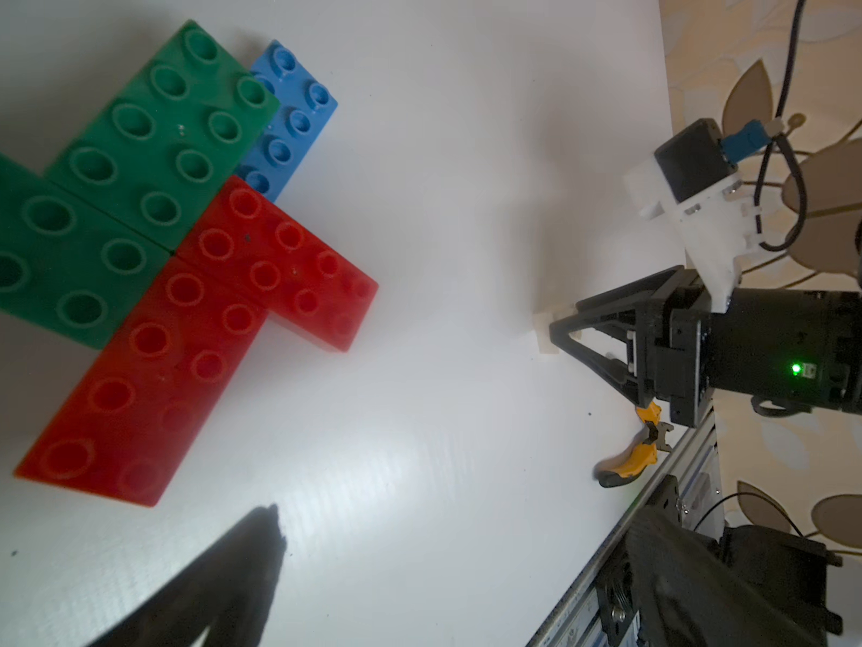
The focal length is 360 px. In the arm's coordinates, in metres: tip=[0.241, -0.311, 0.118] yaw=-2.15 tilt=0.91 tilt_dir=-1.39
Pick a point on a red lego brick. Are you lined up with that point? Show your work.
Red lego brick: at (111, 448)
Spot straight below the gripper: (309, 454)
Gap right in the image ≈ -0.068 m
Gap up in the image ≈ 0.019 m
Image right, in the arm's axes = (cos(yaw), sin(yaw)) = (cos(-2.15), sin(-2.15)) = (-0.547, -0.837)
Image up, in the arm's axes = (-sin(yaw), cos(yaw)) = (0.837, -0.547)
Move = gap right × image right + gap up × image up = -0.068 × (-0.547, -0.837) + 0.019 × (0.837, -0.547) = (0.053, 0.047) m
Target = tip + move = (0.241, -0.311) + (0.053, 0.047) = (0.294, -0.264) m
Length of the move = √(0.053² + 0.047²) = 0.071 m
Lined up (within 0.02 m)? 0.071 ≥ 0.02, so no
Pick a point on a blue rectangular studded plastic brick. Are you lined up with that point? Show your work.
Blue rectangular studded plastic brick: at (269, 165)
Spot straight below the gripper: (309, 454)
Gap right in the image ≈ -0.030 m
Gap up in the image ≈ 0.113 m
Image right, in the arm's axes = (cos(yaw), sin(yaw)) = (cos(-2.15), sin(-2.15)) = (-0.547, -0.837)
Image up, in the arm's axes = (-sin(yaw), cos(yaw)) = (0.837, -0.547)
Move = gap right × image right + gap up × image up = -0.030 × (-0.547, -0.837) + 0.113 × (0.837, -0.547) = (0.111, -0.037) m
Target = tip + move = (0.241, -0.311) + (0.111, -0.037) = (0.352, -0.348) m
Length of the move = √(0.111² + (-0.037)²) = 0.117 m
Lined up (within 0.02 m)? 0.117 ≥ 0.02, so no
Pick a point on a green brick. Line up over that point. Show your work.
Green brick: at (35, 254)
Spot straight below the gripper: (309, 454)
Gap right in the image ≈ -0.086 m
Gap up in the image ≈ 0.066 m
Image right, in the arm's axes = (cos(yaw), sin(yaw)) = (cos(-2.15), sin(-2.15)) = (-0.547, -0.837)
Image up, in the arm's axes = (-sin(yaw), cos(yaw)) = (0.837, -0.547)
Move = gap right × image right + gap up × image up = -0.086 × (-0.547, -0.837) + 0.066 × (0.837, -0.547) = (0.102, 0.036) m
Target = tip + move = (0.241, -0.311) + (0.102, 0.036) = (0.343, -0.275) m
Length of the move = √(0.102² + 0.036²) = 0.108 m
Lined up to begin with (within 0.02 m)? 0.108 ≥ 0.02, so no
